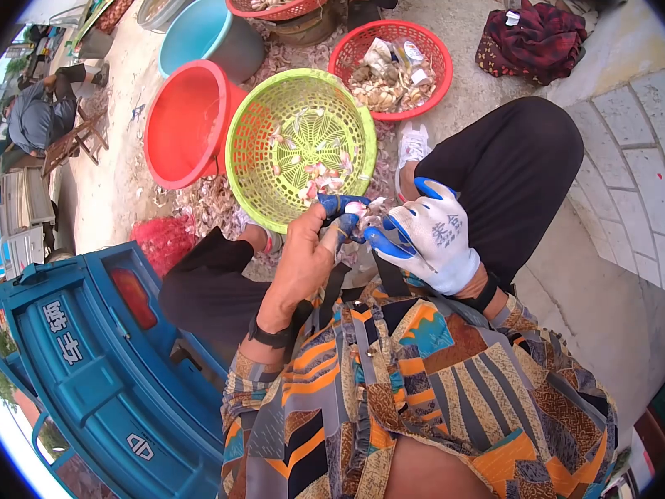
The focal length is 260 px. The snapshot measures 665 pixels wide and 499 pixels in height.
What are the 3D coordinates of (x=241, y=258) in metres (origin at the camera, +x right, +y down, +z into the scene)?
(-0.262, 0.027, 0.710)

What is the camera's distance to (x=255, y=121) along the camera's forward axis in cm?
54.1

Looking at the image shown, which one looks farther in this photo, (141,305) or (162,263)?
(162,263)

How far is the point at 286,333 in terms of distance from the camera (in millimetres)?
350

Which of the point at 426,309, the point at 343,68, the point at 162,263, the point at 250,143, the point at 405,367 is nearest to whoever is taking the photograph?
the point at 405,367

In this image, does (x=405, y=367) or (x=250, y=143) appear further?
(x=250, y=143)

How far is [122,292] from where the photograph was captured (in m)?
0.568

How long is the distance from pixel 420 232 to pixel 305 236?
129mm

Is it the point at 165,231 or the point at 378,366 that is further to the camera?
the point at 165,231

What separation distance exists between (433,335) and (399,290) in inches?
4.91

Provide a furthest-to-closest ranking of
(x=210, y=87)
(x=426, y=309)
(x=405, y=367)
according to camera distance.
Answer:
(x=210, y=87) > (x=426, y=309) > (x=405, y=367)

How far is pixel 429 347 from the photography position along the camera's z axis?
9.41 inches

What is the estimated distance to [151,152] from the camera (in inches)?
25.64

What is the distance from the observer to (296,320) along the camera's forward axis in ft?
1.224

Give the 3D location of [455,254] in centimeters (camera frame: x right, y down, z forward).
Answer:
(14.1, 0.6, 27.2)

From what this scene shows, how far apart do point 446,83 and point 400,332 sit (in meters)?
0.620

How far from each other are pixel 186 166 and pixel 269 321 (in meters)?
0.744

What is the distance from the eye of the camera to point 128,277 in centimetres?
60.5

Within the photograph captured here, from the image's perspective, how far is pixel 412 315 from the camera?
28.4 cm

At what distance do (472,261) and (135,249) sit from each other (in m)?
0.861

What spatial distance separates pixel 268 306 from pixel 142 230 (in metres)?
1.049

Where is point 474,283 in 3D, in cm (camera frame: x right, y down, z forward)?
(17.4, 4.2, 27.9)

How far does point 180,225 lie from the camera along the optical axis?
3.269 ft
